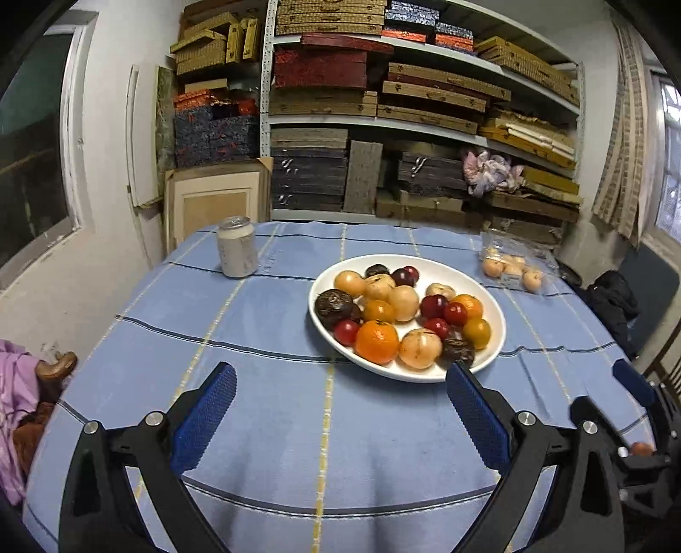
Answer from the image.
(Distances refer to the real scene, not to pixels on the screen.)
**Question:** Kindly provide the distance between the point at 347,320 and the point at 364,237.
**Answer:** Roughly 32.9 centimeters

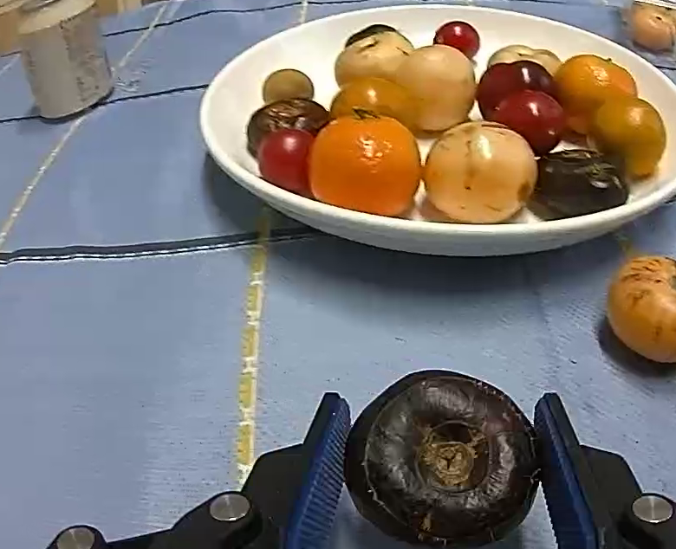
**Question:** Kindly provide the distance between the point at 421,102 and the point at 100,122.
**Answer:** Roughly 22.9 centimeters

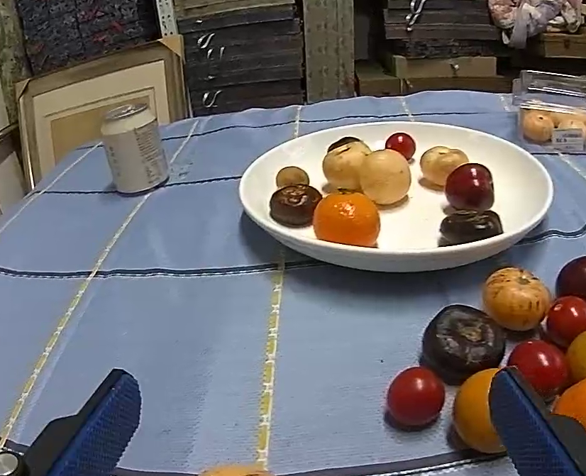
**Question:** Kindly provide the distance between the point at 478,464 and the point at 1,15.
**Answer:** Roughly 180.0 centimeters

